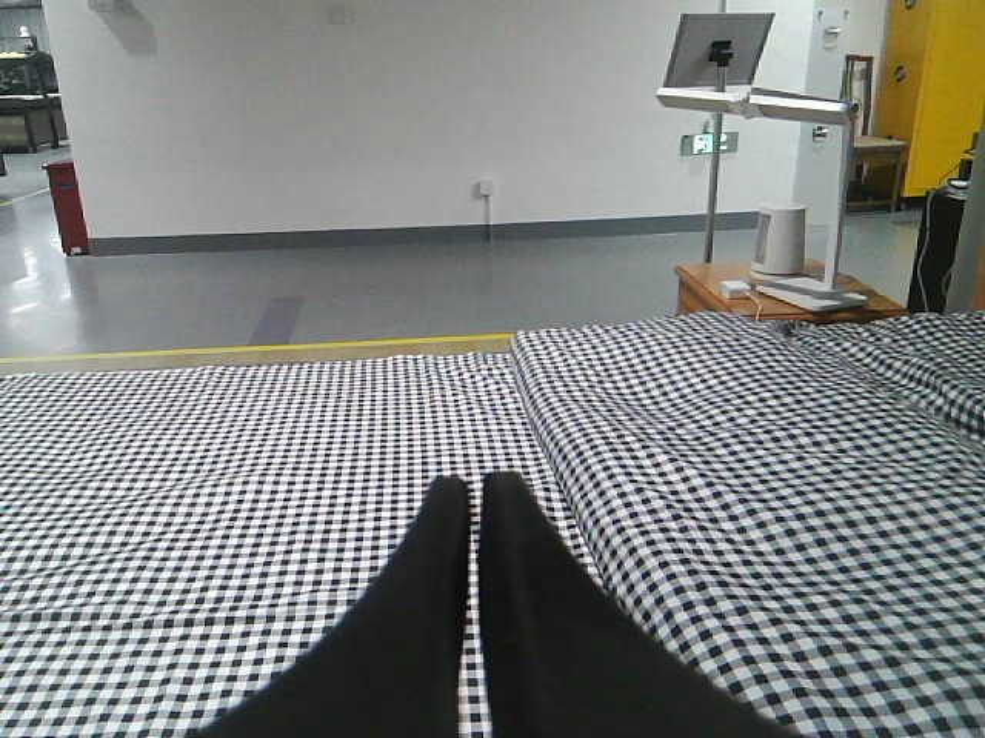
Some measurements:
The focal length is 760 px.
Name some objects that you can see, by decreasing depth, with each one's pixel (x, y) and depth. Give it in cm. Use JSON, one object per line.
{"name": "wooden side table", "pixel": [699, 285], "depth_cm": 193.8}
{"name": "white cylindrical container", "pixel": [782, 226], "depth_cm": 189.9}

